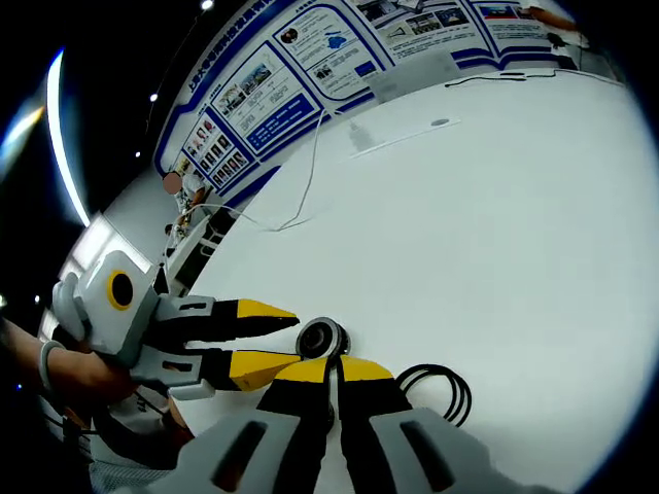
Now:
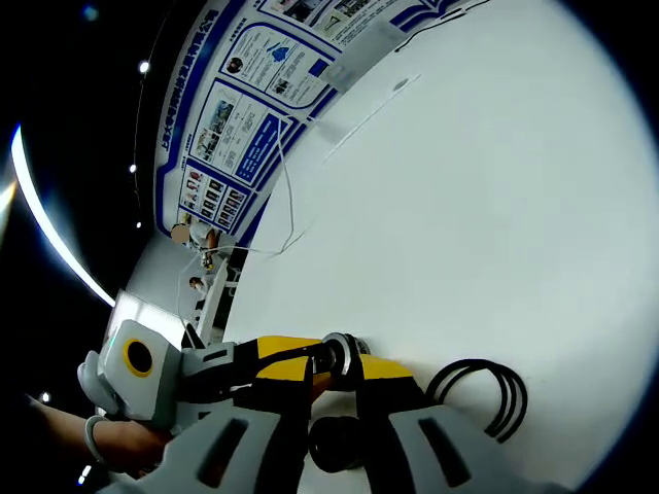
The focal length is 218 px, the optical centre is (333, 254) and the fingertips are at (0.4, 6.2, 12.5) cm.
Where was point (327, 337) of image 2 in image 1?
[317, 319]
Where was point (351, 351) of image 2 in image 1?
[338, 336]
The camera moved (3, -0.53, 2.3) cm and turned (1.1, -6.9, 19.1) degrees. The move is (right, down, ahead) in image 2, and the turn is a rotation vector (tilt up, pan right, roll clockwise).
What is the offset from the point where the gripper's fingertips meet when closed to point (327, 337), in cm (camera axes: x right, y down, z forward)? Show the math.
Same point in image 1: (317, 319)
Lens distortion: small
Corrected for the turn = (317, 319) rotated by (-1.1, 6.9, -19.1) degrees = (366, 321)
Shift in x = 366 − 327 = 39 px
Pixels from centre = 366 − 333 = 33 px
Depth = (focal length × move right − pixels from centre × move ahead) ÷ shift = (218 × 3 − 33 × 2.3) ÷ 39 = (654 − 75.9) ÷ 39 = 578.1 ÷ 39 = 14.8 cm
Right of the camera ≈ -0.4 cm
Down from the camera ≈ 5.9 cm
Offset = (right, down, depth) − fingertips = (-0.4, 5.9, 14.8) − (0.4, 6.2, 12.5) = (-0.8, -0.3, 2.3) cm
If I closed now, would that point be between the fingertips? no
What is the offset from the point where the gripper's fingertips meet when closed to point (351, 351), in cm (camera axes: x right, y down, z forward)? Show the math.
Same point in image 1: (338, 336)
Lens distortion: small
Corrected for the turn = (338, 336) rotated by (-1.1, 6.9, -19.1) degrees = (392, 332)
Shift in x = 392 − 351 = 41 px
Pixels from centre = 392 − 333 = 59 px
Depth = (focal length × move right − pixels from centre × move ahead) ÷ shift = (218 × 3 − 59 × 2.3) ÷ 41 = (654 − 135.7) ÷ 41 = 518.3 ÷ 41 = 12.6 cm
Right of the camera ≈ 1.1 cm
Down from the camera ≈ 6.1 cm
Offset = (right, down, depth) − fingertips = (1.1, 6.1, 12.6) − (0.4, 6.2, 12.5) = (0.7, -0.1, 0.1) cm
If I closed now, would that point be between the fingertips? yes
